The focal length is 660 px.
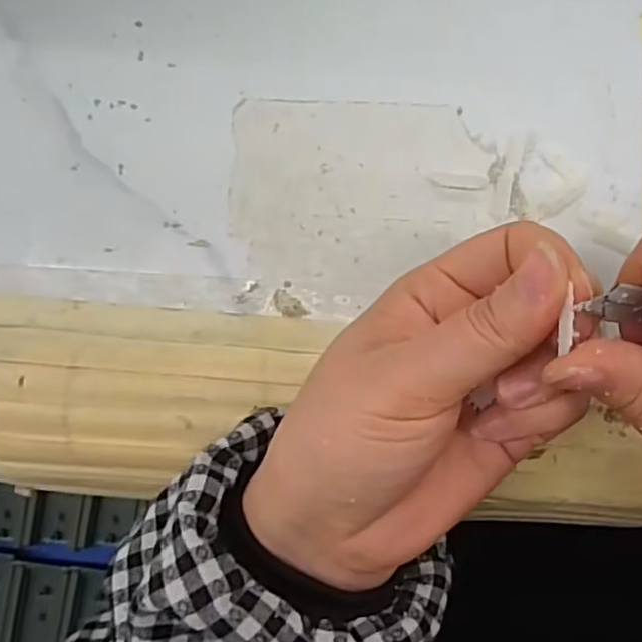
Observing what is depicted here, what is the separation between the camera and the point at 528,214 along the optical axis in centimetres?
24.4

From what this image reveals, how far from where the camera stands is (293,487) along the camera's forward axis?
19.6 centimetres

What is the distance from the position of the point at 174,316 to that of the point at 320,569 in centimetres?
11.8

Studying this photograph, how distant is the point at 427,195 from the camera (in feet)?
0.84

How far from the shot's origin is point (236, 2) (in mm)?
272

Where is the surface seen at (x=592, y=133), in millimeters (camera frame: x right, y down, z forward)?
(106, -74, 238)

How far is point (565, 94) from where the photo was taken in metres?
0.24

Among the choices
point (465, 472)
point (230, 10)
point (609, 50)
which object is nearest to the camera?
point (465, 472)

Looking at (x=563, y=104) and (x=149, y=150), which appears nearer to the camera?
(x=563, y=104)

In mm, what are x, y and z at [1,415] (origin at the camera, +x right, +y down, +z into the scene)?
(-113, 34, 286)

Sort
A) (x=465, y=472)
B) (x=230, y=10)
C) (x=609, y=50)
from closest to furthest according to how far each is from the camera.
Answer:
(x=465, y=472)
(x=609, y=50)
(x=230, y=10)

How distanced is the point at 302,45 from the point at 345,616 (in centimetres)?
20.7

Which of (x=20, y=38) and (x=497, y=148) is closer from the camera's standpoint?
(x=497, y=148)

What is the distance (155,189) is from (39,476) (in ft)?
0.39

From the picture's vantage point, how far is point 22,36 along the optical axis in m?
0.29

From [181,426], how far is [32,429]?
0.06 m

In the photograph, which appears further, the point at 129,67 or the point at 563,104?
the point at 129,67

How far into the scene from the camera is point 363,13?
26.0 centimetres

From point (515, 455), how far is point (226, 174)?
6.15 inches

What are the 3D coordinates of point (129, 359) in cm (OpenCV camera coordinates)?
(-6.8, 1.4, 27.9)

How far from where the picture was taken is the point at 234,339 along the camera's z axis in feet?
0.89

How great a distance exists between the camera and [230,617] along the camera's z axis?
194 millimetres

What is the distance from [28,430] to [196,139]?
0.414 feet
